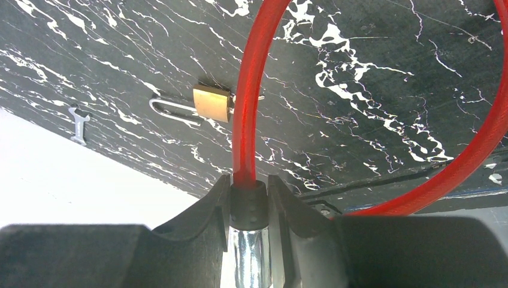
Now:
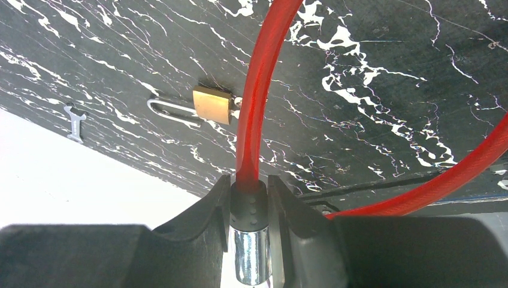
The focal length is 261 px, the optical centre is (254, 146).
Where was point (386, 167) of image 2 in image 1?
[381, 163]
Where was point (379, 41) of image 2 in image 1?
[367, 37]
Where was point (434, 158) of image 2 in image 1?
[426, 152]
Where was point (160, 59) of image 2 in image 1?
[162, 59]
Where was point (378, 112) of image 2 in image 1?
[370, 107]
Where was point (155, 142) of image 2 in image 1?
[156, 142]
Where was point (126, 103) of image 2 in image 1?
[128, 103]
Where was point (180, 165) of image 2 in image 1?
[180, 166]
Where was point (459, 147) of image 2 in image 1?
[449, 140]
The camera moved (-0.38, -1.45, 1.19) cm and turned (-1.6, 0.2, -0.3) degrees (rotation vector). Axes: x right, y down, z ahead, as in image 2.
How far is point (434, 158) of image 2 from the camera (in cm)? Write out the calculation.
Match in image 1: (426, 152)
Lens distortion: small
Without the rotation = (426, 152) rotated by (1.6, -0.2, 0.3) degrees = (425, 146)
Shift in y = 146 - 158 = -12 px
Pixels from centre = 146 - 146 = 0 px
Depth = (focal length * move down - pixels from centre * move ahead) / shift = (261 * (-1.45) - 0 * 1.19) / (-12) = (-378.45 - 0) / (-12) = -378.45 / (-12) = 31.5 cm
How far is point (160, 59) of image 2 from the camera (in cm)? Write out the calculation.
Match in image 1: (162, 59)
Lens distortion: small
Without the rotation = (162, 59) rotated by (1.6, -0.2, 0.3) degrees = (161, 50)
Shift in y = 50 - 59 = -9 px, too small to triangulate
Estimated depth: about 29.4 cm
